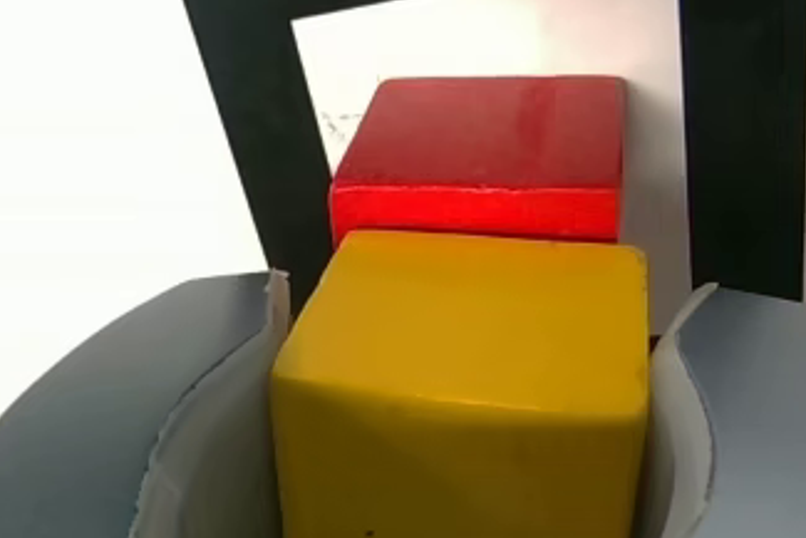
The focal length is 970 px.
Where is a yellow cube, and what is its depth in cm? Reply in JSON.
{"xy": [460, 383], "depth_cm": 10.2}
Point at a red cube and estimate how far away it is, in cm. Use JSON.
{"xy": [450, 154], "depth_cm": 14.0}
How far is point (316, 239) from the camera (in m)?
0.190
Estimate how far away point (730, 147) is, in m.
0.159
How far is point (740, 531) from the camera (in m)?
0.070
